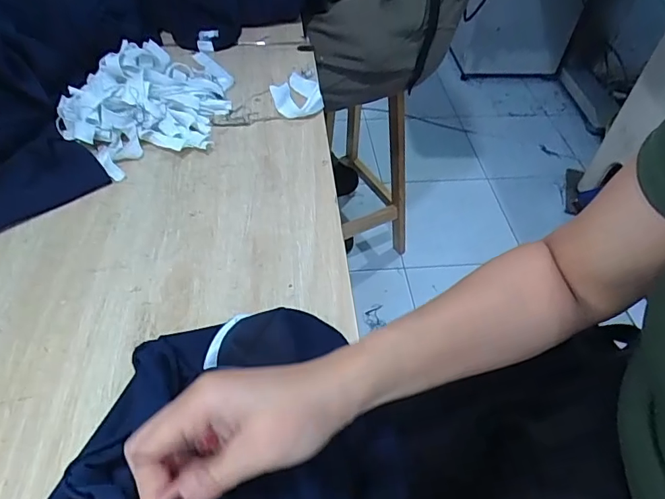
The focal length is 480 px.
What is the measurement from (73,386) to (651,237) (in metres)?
0.443

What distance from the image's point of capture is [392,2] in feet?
2.763

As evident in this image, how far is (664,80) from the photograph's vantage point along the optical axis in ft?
4.218

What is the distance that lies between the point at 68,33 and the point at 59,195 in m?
0.245

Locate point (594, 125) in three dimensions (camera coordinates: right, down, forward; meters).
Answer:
(1.059, -0.504, 1.972)

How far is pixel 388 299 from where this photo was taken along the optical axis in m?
1.403

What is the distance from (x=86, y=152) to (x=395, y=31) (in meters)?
0.565

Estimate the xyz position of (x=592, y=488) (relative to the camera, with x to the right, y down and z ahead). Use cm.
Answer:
(16.8, 15.4, 31.4)

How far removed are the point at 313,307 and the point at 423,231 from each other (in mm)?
1175

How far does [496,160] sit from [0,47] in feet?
5.501

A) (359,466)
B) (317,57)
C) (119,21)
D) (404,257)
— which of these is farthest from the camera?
(404,257)

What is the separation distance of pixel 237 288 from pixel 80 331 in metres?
0.145

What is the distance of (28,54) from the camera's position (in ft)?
1.815

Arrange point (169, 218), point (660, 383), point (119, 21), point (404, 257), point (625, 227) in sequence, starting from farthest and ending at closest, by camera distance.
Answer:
point (404, 257), point (119, 21), point (169, 218), point (625, 227), point (660, 383)

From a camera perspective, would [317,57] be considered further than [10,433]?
Yes

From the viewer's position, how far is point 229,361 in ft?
1.281

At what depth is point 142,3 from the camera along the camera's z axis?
697mm

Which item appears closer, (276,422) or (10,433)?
(276,422)

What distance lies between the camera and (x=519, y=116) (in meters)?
1.989

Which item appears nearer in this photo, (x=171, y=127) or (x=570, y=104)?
(x=171, y=127)

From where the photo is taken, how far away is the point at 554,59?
6.777 ft

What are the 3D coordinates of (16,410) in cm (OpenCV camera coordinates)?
(-25.2, 12.8, 37.7)

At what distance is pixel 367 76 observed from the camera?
89.9 centimetres
